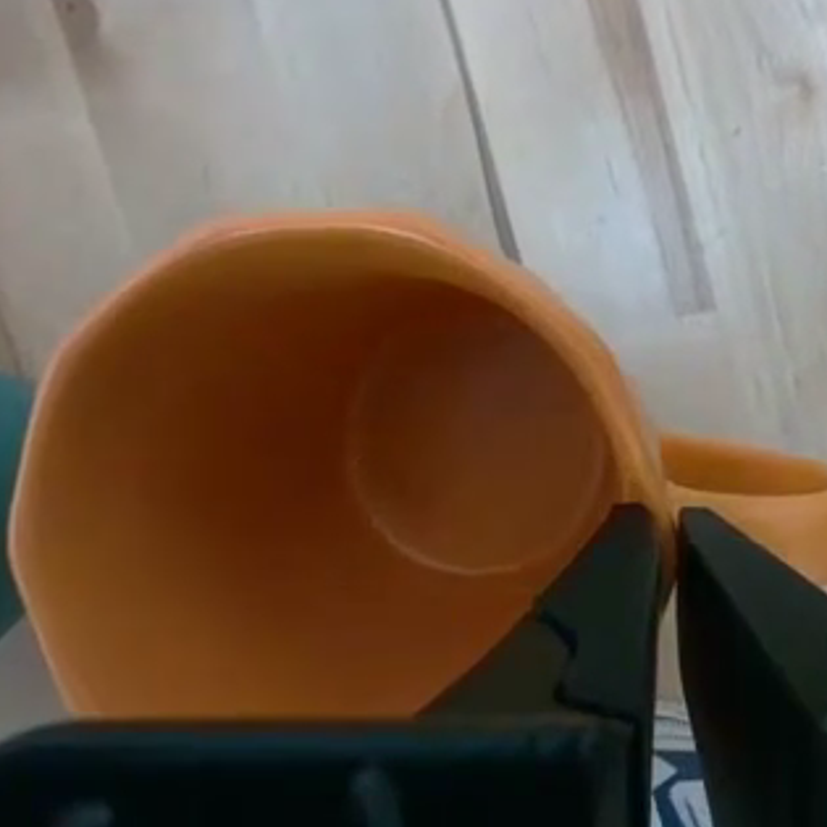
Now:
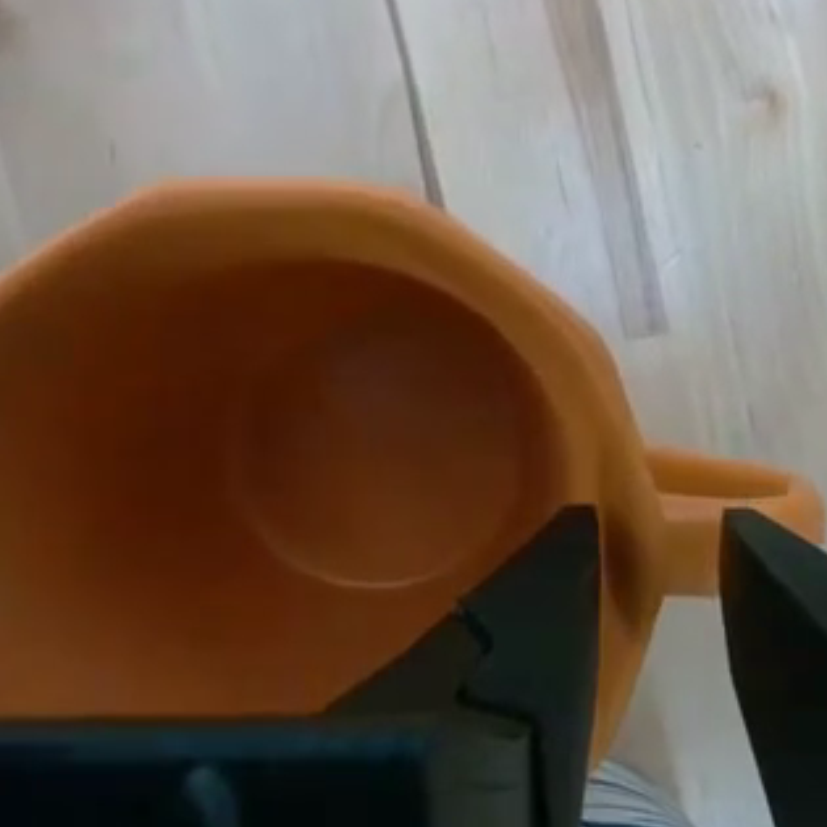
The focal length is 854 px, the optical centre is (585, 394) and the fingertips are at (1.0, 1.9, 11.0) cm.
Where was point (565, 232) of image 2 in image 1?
[616, 217]
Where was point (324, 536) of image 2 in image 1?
[433, 527]
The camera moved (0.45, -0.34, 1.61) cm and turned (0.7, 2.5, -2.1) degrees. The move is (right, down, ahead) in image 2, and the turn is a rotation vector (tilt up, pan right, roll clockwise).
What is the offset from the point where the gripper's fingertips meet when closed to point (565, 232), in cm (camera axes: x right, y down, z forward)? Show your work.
In image 1: (616, 217)
Lens distortion: small
Without the rotation = (616, 217) rotated by (-0.7, -2.5, 2.1) degrees = (585, 229)
Disparity in x = 585 - 565 = 20 px
Pixels from centre = 585 - 585 = 0 px
Depth = (focal length × move right - pixels from centre × move ahead) / disparity = (854 × 0.45 - 0 × 1.61) / 20 = (384.3 - 0) / 20 = 384.3 / 20 = 19.2 cm
Right of the camera = (x - centre x) × depth / focal length = (565 - 585) × 19.2 / 854 = -0.4 cm
Down from the camera = (y - centre y) × depth / focal length = (232 - 394) × 19.2 / 854 = -3.6 cm
Offset = (right, down, depth) - fingertips = (-0.4, -3.6, 19.2) - (1.0, 1.9, 11.0) = (-1.4, -5.5, 8.2) cm
Would the fingertips close on that exact spot? no
